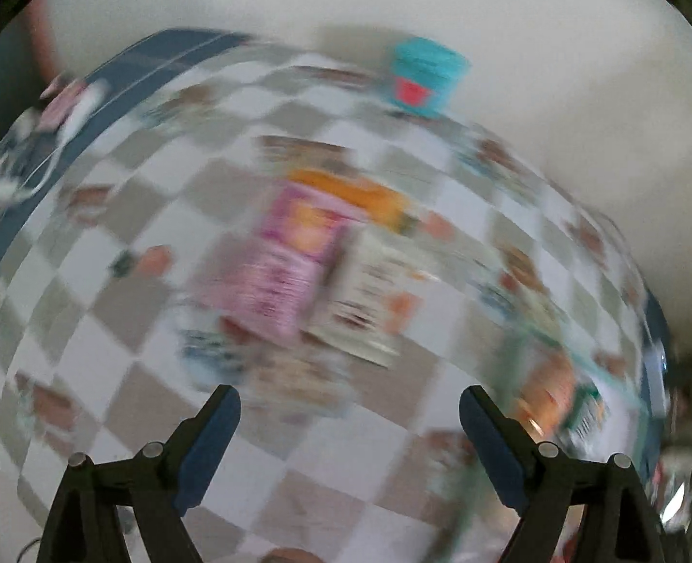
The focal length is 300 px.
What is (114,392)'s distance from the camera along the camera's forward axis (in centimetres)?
15.6

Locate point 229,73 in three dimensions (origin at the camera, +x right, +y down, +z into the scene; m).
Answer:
(-0.156, -0.286, 0.309)

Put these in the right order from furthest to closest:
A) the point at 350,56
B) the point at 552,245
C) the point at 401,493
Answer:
the point at 350,56, the point at 552,245, the point at 401,493

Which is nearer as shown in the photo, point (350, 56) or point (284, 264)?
point (284, 264)

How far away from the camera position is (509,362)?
214 mm

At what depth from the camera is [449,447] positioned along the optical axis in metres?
0.19

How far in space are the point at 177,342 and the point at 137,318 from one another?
0.04 meters

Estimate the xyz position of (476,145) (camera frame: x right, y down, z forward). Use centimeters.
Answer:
(16.9, -18.1, 33.5)

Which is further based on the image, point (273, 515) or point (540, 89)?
point (540, 89)

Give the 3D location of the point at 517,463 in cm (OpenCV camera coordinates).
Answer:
(4.8, 4.9, 6.0)

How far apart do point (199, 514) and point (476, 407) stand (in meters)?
0.19

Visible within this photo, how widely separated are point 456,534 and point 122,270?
0.34m

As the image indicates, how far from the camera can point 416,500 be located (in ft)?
0.56

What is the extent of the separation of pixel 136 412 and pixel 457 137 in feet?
1.44

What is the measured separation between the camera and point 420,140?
0.31 meters

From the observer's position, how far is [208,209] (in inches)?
8.89

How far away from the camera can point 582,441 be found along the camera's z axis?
7.13 inches

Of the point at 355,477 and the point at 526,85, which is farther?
the point at 526,85

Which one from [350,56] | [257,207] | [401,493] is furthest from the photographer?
[350,56]

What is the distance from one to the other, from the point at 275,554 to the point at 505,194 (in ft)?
1.37

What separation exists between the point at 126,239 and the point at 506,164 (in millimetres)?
435

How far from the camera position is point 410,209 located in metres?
0.26

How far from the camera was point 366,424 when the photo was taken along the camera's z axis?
187 mm
